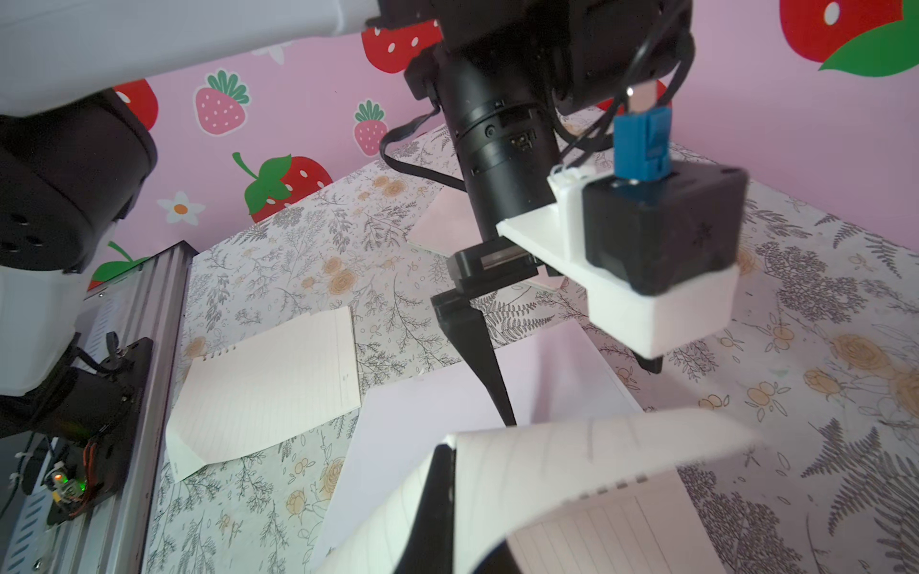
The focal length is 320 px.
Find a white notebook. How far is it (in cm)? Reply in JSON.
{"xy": [273, 385], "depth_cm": 36.3}
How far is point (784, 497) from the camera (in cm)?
20.9
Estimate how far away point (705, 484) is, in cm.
22.3
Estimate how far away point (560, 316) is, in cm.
32.4
